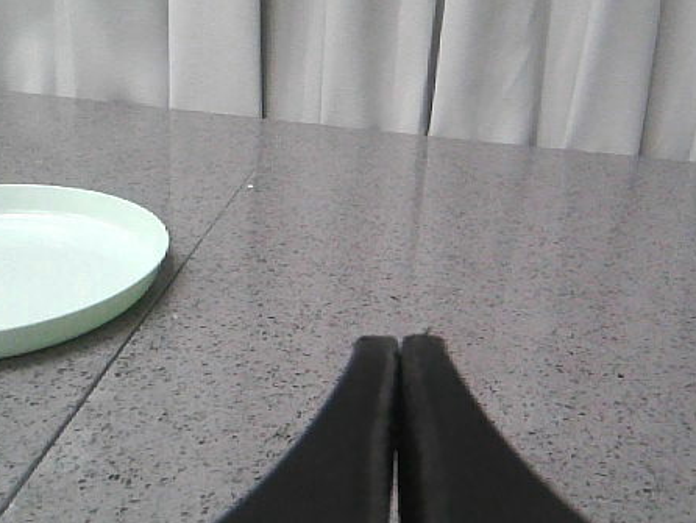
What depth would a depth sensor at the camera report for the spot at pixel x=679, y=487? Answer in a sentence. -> By my estimate, the spot at pixel x=679, y=487 is 12.1 in from the camera.
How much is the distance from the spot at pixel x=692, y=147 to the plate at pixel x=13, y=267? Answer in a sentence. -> Taking depth into account, the spot at pixel x=692, y=147 and the plate at pixel x=13, y=267 are 27.5 in apart.
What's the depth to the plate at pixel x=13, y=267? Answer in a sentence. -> The plate at pixel x=13, y=267 is at a depth of 17.2 in.
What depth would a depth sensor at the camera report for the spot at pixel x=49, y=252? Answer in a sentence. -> Looking through the camera, the spot at pixel x=49, y=252 is about 17.9 in away.
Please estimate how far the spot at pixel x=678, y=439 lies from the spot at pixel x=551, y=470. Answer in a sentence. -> The segment joining the spot at pixel x=678, y=439 and the spot at pixel x=551, y=470 has a length of 2.6 in.
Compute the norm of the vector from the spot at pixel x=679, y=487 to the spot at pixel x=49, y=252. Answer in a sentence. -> The distance of the spot at pixel x=679, y=487 from the spot at pixel x=49, y=252 is about 13.6 in.
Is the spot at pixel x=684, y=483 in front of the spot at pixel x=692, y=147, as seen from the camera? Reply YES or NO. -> YES.
